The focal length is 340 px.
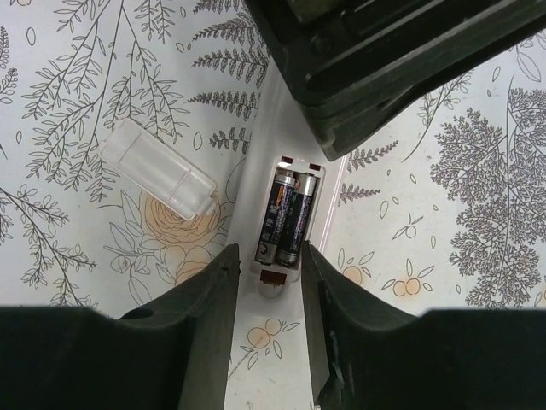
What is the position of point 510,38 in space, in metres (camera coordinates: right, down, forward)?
(0.058, -0.041, 0.081)

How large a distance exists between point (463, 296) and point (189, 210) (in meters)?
0.163

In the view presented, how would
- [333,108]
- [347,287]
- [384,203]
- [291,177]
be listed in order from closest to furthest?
[333,108], [347,287], [291,177], [384,203]

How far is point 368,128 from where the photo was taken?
4.62 inches

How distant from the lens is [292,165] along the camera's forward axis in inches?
6.07

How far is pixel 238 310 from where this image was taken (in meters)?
0.179

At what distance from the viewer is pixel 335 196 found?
163 millimetres

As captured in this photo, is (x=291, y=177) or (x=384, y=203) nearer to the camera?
(x=291, y=177)

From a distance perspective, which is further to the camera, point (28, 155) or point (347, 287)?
point (28, 155)

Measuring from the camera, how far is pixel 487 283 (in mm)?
195

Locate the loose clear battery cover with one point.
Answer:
[158, 170]

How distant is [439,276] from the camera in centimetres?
19.1

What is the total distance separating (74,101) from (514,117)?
0.235 meters

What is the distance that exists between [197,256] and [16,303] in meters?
0.092

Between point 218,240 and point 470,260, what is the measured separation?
0.144m

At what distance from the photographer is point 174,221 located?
17.1 cm

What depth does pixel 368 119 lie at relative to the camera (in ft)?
0.358

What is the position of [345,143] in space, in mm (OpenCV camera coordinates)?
(26, -24, 120)
